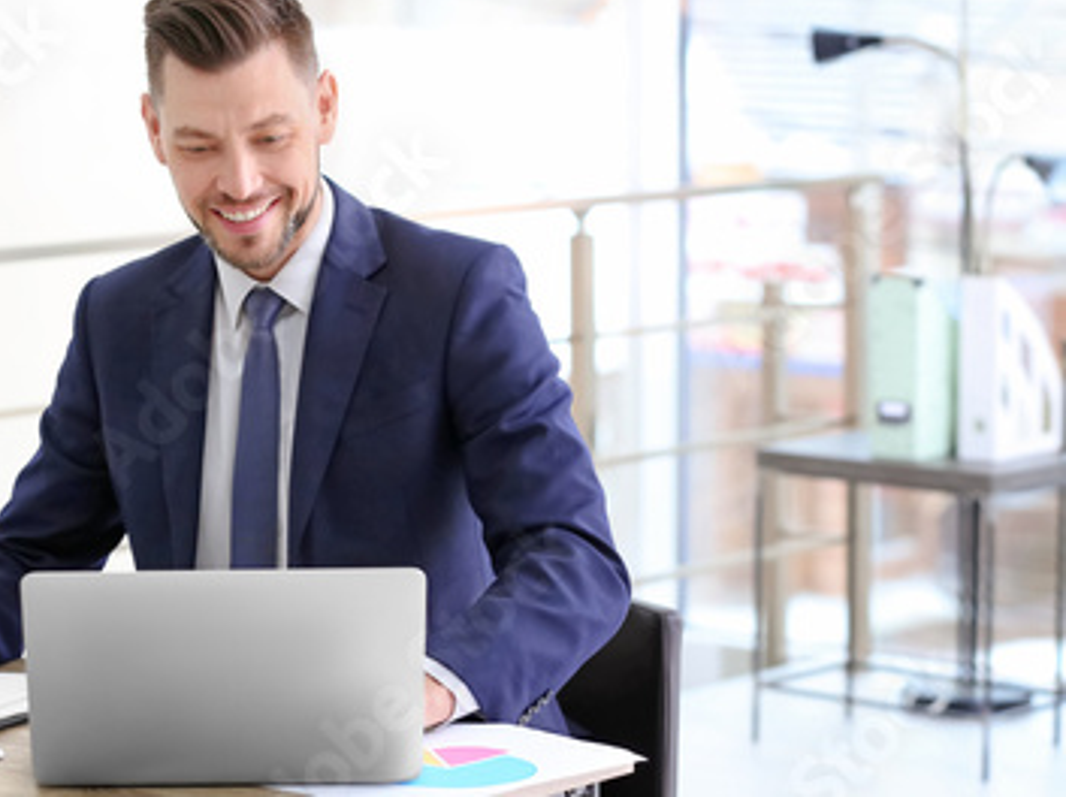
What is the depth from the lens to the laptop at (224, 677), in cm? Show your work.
Edges: (25, 681), (422, 674)
Real span parallel to the image plane: about 30.6 cm
Span in the image = sqrt((422 - 25)^2 + (681 - 674)^2) = 397 px
Focal length: about 3800 px
Distance from the camera = focal length * real span / span in the image = 3800 * 30.6 / 397 = 292.9 cm
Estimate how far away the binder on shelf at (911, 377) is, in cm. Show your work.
Edges: (912, 275), (909, 459)
Real span parallel to the image plane: about 26.7 cm
Span in the image = sqrt((912 - 909)^2 + (459 - 275)^2) = 184 px
Distance from the camera = focal length * real span / span in the image = 3800 * 26.7 / 184 = 551.4 cm
